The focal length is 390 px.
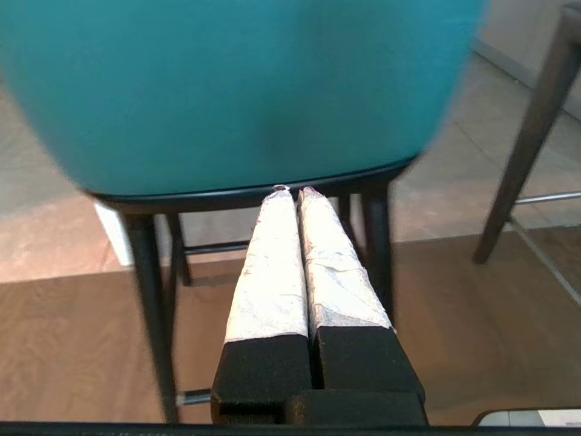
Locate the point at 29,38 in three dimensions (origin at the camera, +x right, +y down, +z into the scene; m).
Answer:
(-0.154, -0.106, 0.220)

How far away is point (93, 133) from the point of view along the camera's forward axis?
0.274 metres

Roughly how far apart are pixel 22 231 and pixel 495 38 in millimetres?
2023

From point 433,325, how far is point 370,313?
851 millimetres

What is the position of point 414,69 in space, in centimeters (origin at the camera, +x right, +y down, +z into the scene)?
(8.5, -10.2, 28.0)

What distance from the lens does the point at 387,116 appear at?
30.4 centimetres

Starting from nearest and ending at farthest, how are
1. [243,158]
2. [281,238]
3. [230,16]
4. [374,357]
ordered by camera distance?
[374,357] → [281,238] → [230,16] → [243,158]

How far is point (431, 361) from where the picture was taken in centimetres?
80.1

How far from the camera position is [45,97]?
25.1 cm

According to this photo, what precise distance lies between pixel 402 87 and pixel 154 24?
6.80 inches

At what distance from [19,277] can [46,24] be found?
3.299 feet

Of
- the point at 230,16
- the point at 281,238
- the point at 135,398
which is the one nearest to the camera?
the point at 281,238

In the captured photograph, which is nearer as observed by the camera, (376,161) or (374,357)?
(374,357)

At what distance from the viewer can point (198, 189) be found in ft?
1.072

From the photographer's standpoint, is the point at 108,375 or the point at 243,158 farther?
the point at 108,375

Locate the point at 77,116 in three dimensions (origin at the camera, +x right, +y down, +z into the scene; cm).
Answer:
(-14.9, -7.1, 26.3)

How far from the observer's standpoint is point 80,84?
0.244 m

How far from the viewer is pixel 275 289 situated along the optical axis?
9.3 centimetres

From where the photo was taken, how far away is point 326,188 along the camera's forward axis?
0.350 meters

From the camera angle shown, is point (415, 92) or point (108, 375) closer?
point (415, 92)

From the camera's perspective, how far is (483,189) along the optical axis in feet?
3.890

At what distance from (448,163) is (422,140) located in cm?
101.0

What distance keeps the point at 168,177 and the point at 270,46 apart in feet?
0.438
